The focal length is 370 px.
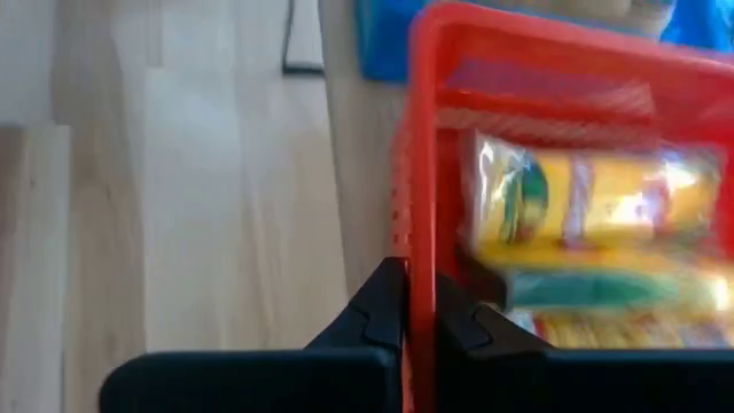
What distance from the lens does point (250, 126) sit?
0.292m

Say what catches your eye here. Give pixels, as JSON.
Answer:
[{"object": "red basket", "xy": [539, 69]}, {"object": "supplies", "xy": [596, 248]}]

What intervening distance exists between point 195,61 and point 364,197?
0.221 m

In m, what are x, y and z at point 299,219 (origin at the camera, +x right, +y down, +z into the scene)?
(-0.057, 0.010, 0.286)

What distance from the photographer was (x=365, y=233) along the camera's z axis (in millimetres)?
153

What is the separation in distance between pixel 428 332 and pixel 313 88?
0.283m

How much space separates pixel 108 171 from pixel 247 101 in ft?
0.360

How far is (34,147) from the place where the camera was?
0.794 ft

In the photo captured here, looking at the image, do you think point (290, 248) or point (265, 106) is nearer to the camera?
point (290, 248)

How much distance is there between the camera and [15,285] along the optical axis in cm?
22.1

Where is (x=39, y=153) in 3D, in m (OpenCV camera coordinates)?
(-0.221, -0.035, 0.242)

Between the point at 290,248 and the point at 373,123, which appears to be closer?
the point at 373,123

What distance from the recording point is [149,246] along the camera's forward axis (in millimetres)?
249

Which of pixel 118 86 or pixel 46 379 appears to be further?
pixel 118 86

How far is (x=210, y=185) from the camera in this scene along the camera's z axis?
0.271 m

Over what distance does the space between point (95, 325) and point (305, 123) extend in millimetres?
201

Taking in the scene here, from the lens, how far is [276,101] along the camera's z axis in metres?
0.305

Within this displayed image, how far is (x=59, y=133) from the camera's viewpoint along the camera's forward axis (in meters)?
0.249
